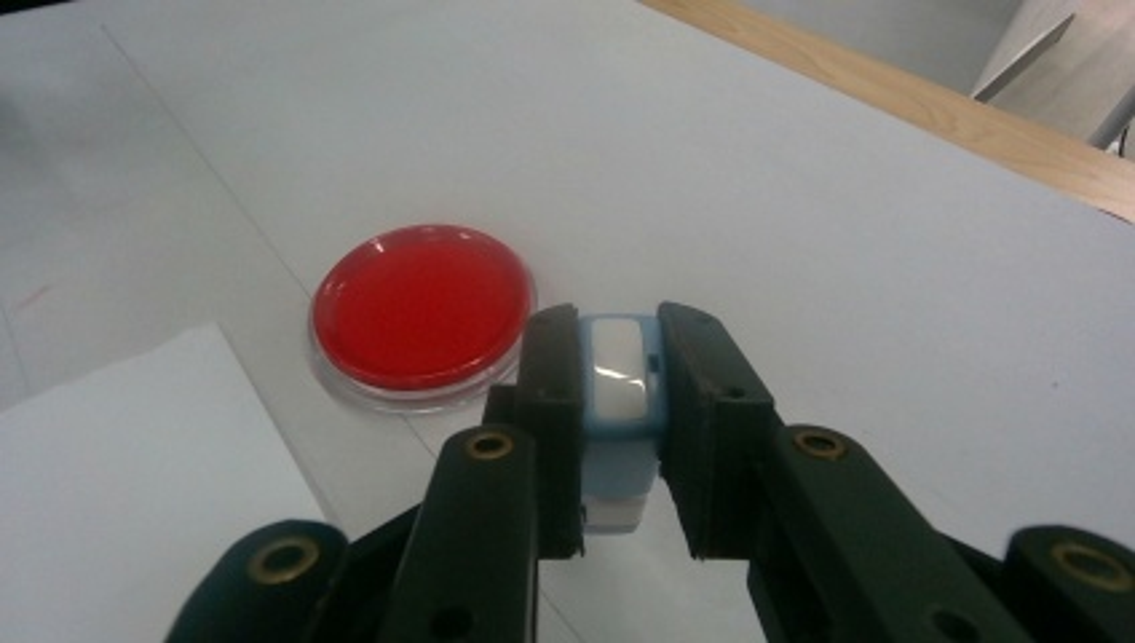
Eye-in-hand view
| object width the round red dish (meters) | 0.074 |
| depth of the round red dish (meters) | 0.207 |
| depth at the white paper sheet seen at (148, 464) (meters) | 0.178 |
